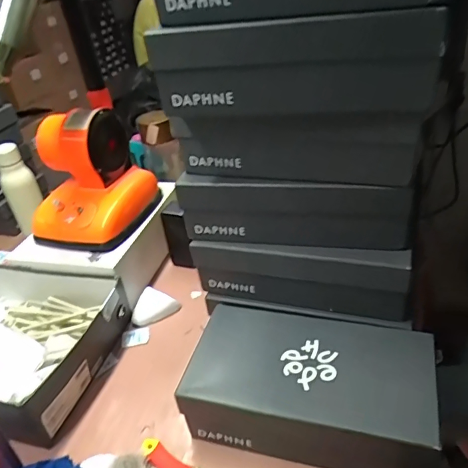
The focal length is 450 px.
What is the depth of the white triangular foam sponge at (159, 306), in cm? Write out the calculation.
Edge pixels: (157, 289), (138, 327)
Real span: about 7.3 cm
Apparent span = sqrt((157 - 138)^2 + (327 - 289)^2) = 42 px
Depth = focal length * real span / apparent span = 450 * 7.3 / 42 = 78.2 cm
